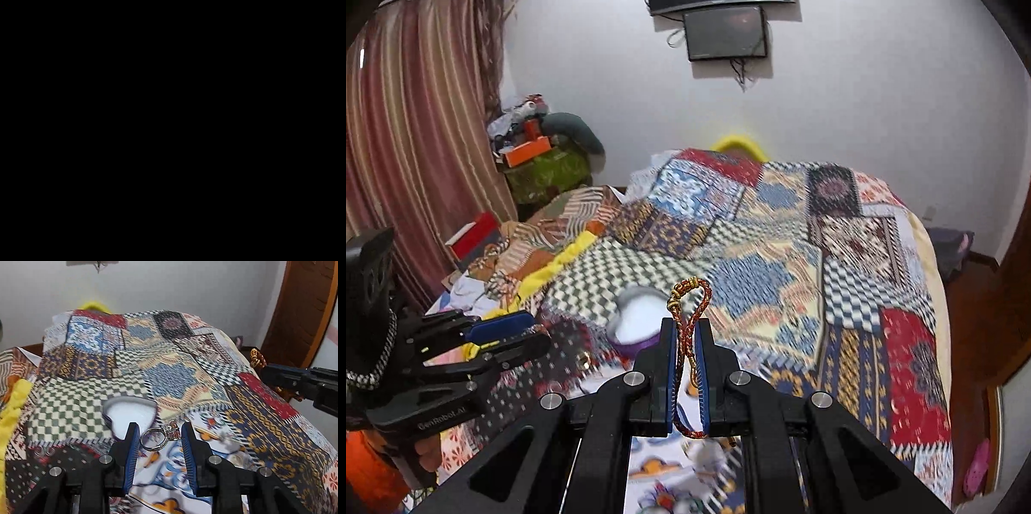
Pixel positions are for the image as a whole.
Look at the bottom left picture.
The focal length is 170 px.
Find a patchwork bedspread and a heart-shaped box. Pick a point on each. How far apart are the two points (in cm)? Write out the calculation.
Patchwork bedspread: pixel (189, 373), depth: about 41.2 cm
Heart-shaped box: pixel (130, 414), depth: about 29.5 cm
Offset in the image plane: about 14.6 cm
Depth offset = 41.2 - 29.5 = 11.7 cm
Distance = sqrt(offset in the image plane^2 + depth offset^2) = sqrt(14.6^2 + 11.7^2) = 18.7 cm
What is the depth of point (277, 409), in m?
0.343
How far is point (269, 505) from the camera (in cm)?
4.5
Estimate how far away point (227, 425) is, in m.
0.280
